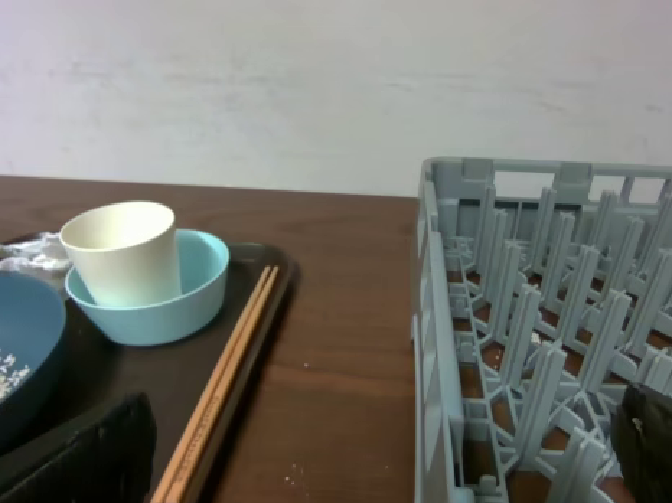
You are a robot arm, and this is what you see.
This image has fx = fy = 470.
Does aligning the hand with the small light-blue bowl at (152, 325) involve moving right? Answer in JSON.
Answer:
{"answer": false}
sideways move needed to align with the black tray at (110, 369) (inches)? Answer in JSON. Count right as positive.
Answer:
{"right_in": -7.6}
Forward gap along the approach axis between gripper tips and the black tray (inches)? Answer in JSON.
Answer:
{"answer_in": 7.8}
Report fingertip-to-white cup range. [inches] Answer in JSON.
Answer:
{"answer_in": 13.0}
